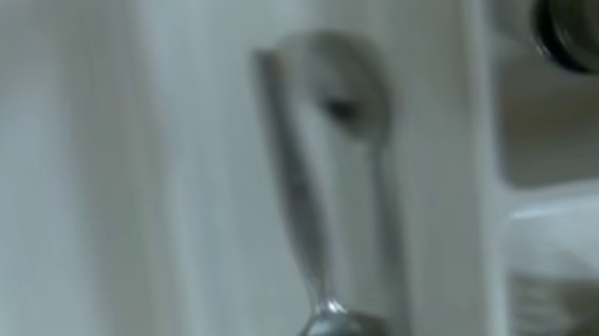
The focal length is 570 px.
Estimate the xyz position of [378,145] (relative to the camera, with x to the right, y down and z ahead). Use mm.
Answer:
(26, -7, 188)

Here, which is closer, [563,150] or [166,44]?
[166,44]

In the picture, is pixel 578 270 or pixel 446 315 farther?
pixel 578 270

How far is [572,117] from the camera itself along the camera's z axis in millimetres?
199

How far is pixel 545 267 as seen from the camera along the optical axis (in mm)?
207

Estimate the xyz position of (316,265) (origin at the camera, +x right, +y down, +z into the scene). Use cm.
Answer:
(0.6, 3.4, 19.7)

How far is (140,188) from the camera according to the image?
18.5cm

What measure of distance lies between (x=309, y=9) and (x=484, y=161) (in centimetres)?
7.8

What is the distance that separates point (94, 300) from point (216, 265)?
0.141ft

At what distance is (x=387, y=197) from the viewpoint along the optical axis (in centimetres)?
18.9

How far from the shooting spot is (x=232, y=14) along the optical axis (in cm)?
18.7

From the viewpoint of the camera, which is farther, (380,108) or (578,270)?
(578,270)

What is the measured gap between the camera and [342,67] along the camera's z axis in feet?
0.63

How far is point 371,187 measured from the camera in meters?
0.20

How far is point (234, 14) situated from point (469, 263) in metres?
0.11

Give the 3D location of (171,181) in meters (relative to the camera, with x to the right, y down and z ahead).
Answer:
(-0.042, 0.005, 0.186)

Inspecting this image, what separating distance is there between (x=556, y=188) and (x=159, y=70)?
0.475ft

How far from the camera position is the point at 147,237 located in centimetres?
18.7

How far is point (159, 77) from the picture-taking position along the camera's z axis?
181 mm

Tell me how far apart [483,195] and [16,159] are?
0.14 meters

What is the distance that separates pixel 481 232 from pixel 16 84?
0.491 feet
